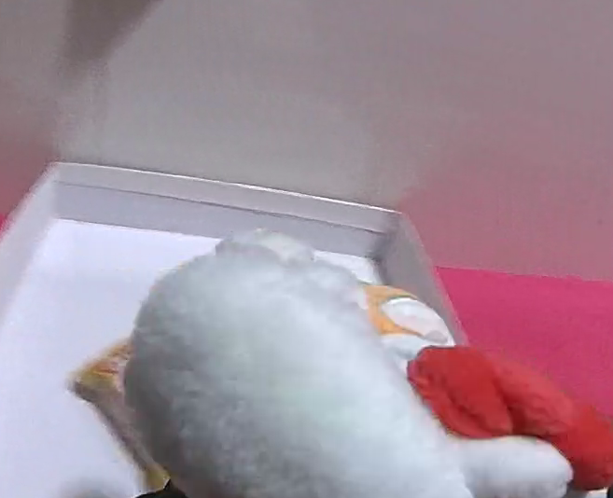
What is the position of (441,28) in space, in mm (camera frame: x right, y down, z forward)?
(85, -147, 354)

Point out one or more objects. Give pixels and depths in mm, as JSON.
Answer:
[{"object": "red table", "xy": [590, 312], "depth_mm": 420}, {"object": "white plush toy", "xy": [328, 415], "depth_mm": 70}]

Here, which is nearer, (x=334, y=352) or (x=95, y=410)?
(x=334, y=352)

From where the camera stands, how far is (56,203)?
381 millimetres

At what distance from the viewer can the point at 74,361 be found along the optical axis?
28.1 centimetres

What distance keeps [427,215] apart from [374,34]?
0.470 feet

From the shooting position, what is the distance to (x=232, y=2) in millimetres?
336

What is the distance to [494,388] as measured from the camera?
8.0cm

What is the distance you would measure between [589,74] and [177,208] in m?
0.312

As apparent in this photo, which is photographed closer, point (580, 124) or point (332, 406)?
point (332, 406)

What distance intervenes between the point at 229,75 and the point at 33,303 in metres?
0.185

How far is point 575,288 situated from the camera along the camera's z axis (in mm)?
449

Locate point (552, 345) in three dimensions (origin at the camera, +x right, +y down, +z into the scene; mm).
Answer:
(173, 68, 376)

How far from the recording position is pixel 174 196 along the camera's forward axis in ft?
1.288

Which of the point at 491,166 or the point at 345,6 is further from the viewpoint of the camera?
the point at 491,166

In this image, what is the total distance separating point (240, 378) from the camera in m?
0.072

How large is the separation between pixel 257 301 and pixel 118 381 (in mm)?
196

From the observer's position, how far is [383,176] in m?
0.405
